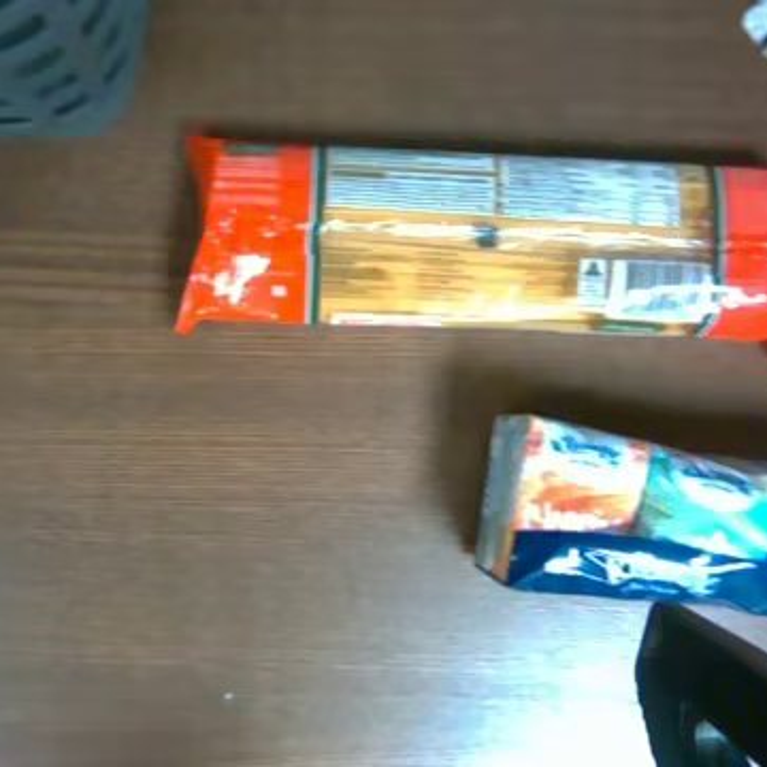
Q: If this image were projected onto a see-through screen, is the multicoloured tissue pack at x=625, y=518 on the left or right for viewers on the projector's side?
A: Right.
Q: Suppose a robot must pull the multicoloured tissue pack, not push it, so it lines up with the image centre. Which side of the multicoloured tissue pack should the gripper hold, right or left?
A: Left.
